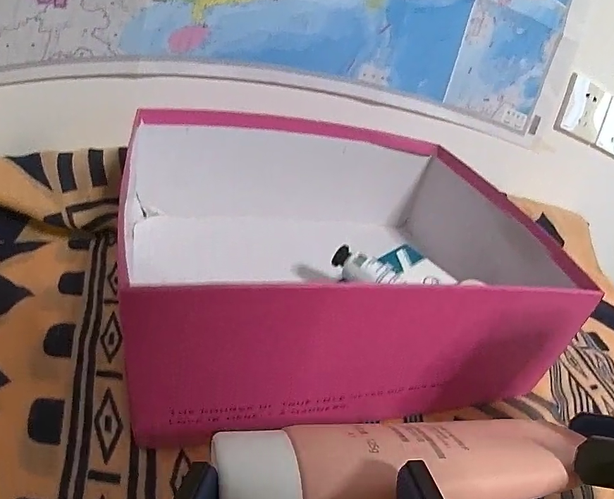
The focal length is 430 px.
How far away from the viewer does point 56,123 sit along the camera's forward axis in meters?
0.37

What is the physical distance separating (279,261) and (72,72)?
0.27 metres

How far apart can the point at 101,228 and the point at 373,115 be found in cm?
29.2

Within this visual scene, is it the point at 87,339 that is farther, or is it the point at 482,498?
the point at 87,339

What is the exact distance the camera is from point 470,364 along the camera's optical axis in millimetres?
239

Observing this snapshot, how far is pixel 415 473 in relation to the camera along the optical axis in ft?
0.32

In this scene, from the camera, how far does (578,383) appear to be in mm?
322

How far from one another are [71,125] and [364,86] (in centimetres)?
29.2

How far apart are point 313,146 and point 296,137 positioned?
0.02m

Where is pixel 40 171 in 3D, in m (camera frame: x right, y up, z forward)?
(-0.240, 0.086, 0.344)

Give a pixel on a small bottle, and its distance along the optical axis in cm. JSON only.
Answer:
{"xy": [355, 266], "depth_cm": 30.4}

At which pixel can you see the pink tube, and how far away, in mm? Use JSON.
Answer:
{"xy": [357, 475], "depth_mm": 113}

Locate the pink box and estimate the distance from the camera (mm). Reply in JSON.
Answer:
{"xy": [350, 350], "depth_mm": 195}

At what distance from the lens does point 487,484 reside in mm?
123

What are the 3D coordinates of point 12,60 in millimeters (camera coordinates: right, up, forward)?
(-273, 203, 321)

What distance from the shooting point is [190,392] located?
180 mm

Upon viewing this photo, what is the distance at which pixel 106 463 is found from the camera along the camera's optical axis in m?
0.18

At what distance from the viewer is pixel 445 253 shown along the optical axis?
0.41m

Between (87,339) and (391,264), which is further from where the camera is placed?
(391,264)

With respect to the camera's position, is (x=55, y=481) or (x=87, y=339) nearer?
(x=55, y=481)
